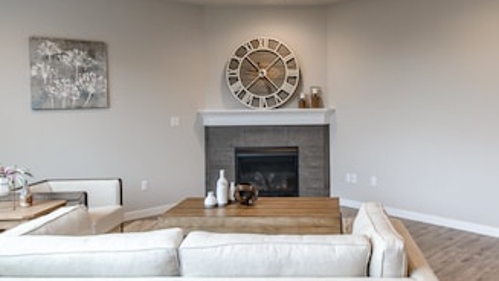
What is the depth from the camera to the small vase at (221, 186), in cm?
379.4
